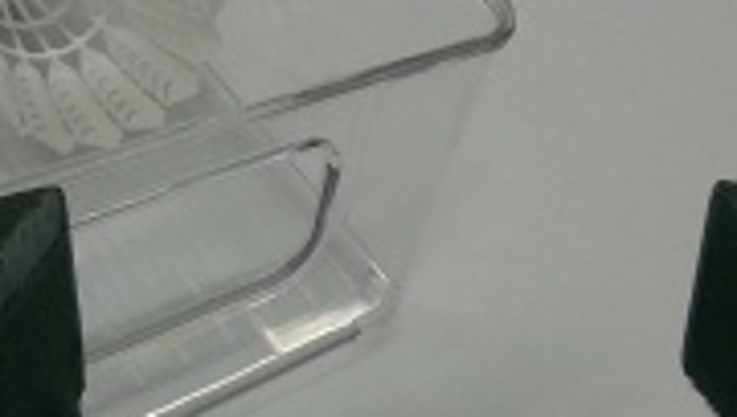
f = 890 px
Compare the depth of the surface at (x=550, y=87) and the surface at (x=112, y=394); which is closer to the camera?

surface at (x=112, y=394)

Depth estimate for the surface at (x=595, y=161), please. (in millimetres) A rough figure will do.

250

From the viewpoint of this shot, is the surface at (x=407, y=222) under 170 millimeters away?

nope

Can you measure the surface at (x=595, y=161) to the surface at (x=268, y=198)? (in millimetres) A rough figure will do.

94

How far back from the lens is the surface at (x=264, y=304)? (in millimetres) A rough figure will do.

193

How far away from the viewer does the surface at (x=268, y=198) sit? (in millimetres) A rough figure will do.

216

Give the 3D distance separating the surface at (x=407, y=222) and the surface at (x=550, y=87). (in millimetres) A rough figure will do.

78

